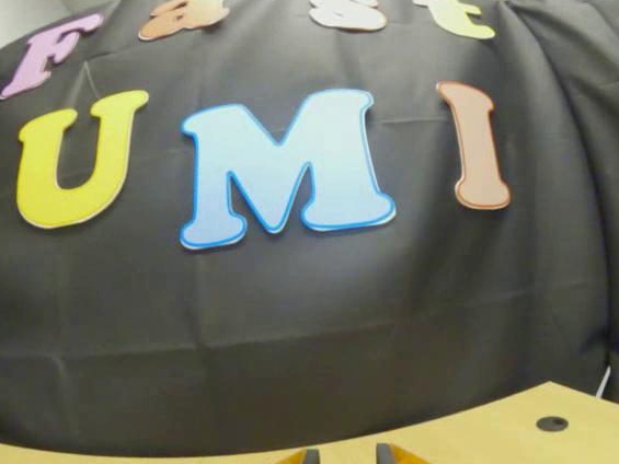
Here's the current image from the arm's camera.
Tell me how far into the scene pixel (449, 401) sits, measured from the camera.

It's 65.7 cm away.

i need the depth for pixel (546, 161)

Depth: 81.2 cm.

What is the distance between the camera and pixel (357, 139)?

Roughly 77.3 cm.

Any idea how far pixel (449, 401) is from pixel (546, 161)?

I'd say 77.7 cm.

Distance of pixel (357, 139) relative to pixel (64, 224)?

About 68.3 cm, straight-line.

I want to know how far pixel (382, 183) is from the camera.

Looks like 75.1 cm.

